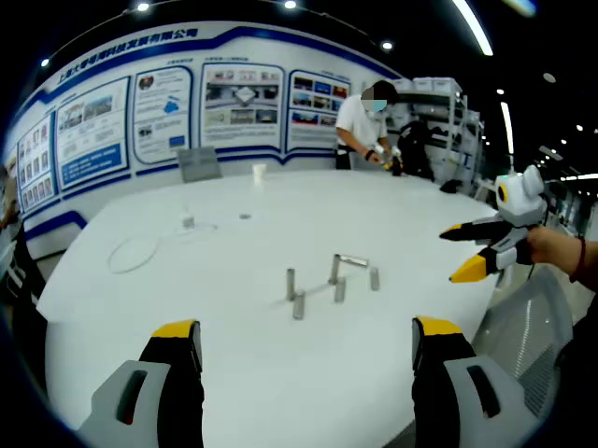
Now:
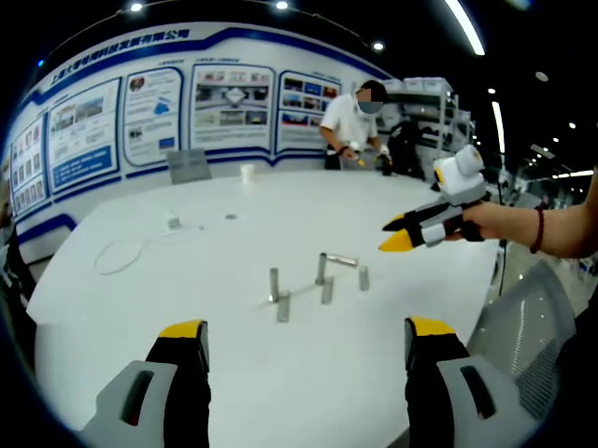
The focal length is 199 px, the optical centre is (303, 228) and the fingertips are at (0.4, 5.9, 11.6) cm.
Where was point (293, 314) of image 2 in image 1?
[307, 312]
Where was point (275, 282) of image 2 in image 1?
[291, 281]
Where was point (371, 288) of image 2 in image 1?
[381, 288]
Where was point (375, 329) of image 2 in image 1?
[384, 327]
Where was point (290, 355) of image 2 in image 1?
[303, 351]
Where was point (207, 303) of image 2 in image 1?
[222, 302]
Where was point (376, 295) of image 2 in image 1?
[385, 294]
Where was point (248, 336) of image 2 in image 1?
[262, 333]
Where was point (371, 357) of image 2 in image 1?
[380, 354]
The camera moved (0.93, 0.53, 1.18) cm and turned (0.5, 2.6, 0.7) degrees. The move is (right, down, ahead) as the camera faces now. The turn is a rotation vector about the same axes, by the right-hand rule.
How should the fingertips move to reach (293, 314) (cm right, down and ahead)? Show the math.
Same point in image 1: (307, 312)
Lens distortion: small
Without the rotation = (307, 312) rotated by (-0.5, -2.6, -0.7) degrees = (299, 314)
Shift in x = 299 - 293 = 6 px, too small to triangulate
Depth ≈ 26.5 cm
Right of the camera ≈ -1.4 cm
Down from the camera ≈ 12.3 cm
From the fingertips = (right, down, depth) - fingertips = (-1.4, 12.3, 26.5) - (0.4, 5.9, 11.6) = (-1.8, 6.4, 14.9) cm
Between the fingers? no
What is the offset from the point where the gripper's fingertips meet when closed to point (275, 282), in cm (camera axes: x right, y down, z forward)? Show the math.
Same point in image 1: (291, 281)
Lens distortion: small
Without the rotation = (291, 281) rotated by (-0.5, -2.6, -0.7) degrees = (283, 283)
Shift in x = 283 - 275 = 8 px, too small to triangulate
Depth ≈ 26.6 cm
Right of the camera ≈ -3.9 cm
Down from the camera ≈ 7.5 cm
From the fingertips = (right, down, depth) - fingertips = (-3.9, 7.5, 26.6) - (0.4, 5.9, 11.6) = (-4.3, 1.6, 15.0) cm
Between the fingers? no
